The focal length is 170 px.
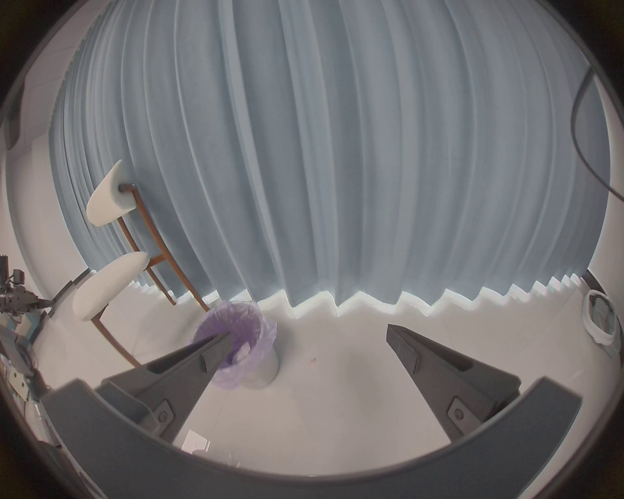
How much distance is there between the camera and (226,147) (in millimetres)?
447

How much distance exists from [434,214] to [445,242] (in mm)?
122

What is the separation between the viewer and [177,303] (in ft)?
2.589

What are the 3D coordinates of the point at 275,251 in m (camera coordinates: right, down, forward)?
(-0.127, 0.007, 0.592)

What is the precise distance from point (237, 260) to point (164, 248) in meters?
0.311

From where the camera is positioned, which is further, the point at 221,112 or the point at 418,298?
the point at 418,298

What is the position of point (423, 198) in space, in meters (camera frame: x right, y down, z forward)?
(0.328, -0.149, 0.425)

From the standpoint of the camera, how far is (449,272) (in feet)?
1.768

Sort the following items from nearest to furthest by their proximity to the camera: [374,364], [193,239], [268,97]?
[268,97] → [374,364] → [193,239]

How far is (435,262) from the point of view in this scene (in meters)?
0.527

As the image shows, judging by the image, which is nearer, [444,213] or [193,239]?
[444,213]

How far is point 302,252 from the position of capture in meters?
0.643

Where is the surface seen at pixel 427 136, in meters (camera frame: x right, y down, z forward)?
(0.306, -0.293, 0.336)

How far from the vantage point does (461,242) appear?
0.464 metres

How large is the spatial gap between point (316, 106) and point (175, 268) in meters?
0.770

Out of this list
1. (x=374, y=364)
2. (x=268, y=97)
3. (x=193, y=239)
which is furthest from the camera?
(x=193, y=239)

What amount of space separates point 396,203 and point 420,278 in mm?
325

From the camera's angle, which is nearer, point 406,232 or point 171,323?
point 406,232

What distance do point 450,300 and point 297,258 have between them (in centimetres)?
71.8

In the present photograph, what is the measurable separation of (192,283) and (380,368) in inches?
33.47

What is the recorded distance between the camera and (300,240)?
61.5cm

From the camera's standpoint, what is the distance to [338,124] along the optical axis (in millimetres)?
361

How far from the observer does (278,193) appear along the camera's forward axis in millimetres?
513
